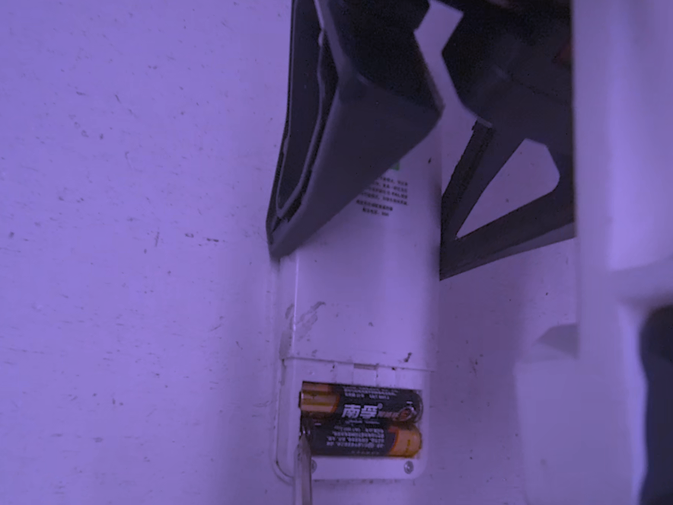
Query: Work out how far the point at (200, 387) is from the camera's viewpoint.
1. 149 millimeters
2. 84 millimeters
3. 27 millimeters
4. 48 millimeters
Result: 1.
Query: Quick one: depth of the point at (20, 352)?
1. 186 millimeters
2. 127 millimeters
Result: 2.
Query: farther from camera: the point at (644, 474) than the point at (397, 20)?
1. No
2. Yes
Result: 1.
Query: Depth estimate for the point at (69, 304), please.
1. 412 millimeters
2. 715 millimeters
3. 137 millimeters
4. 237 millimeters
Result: 3.
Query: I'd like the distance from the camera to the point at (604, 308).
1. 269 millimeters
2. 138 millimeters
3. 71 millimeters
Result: 3.
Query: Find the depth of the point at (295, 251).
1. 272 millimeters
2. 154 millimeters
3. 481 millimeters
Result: 2.
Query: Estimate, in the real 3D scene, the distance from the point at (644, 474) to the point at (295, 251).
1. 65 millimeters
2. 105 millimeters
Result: 2.
